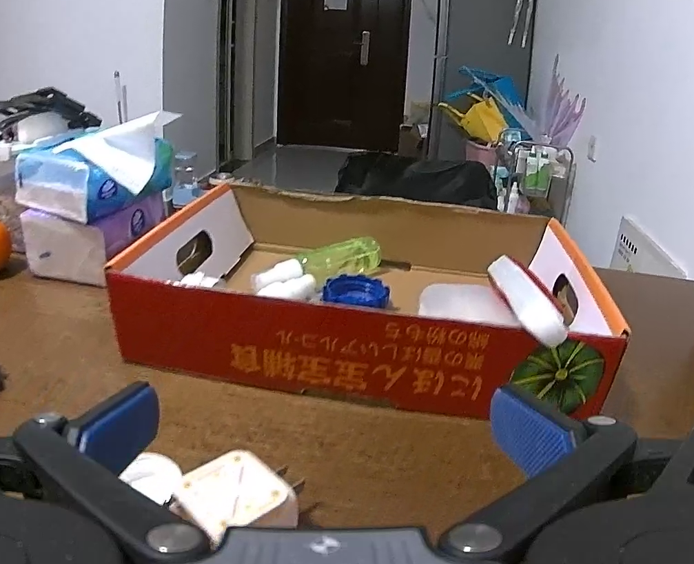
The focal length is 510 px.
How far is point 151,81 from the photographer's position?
8.030 feet

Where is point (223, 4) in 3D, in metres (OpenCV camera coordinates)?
(-0.871, -1.986, 3.222)

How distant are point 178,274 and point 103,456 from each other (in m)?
0.30

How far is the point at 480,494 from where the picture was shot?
249mm

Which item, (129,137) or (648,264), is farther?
(648,264)

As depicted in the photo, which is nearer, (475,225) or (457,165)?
(475,225)

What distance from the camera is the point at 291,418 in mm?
298

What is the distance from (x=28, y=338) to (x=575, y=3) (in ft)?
7.33

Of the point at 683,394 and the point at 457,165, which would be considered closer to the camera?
the point at 683,394

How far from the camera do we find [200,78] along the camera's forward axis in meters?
2.94

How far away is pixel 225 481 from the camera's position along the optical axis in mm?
208

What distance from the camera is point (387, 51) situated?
424.1 cm

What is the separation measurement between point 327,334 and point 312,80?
453.5 centimetres

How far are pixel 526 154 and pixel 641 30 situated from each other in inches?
26.84

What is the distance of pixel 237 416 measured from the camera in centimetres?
29.4

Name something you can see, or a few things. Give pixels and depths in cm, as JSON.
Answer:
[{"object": "blue cap", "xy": [353, 290], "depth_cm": 43.0}, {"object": "red box", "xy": [360, 354], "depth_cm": 29.5}, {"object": "white plug", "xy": [231, 493], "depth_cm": 20.2}, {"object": "green bottle", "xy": [341, 254], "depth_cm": 46.0}]

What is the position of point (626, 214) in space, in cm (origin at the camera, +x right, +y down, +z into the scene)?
(82.0, -19.2, 133.7)

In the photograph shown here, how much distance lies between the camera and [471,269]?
49.7 cm
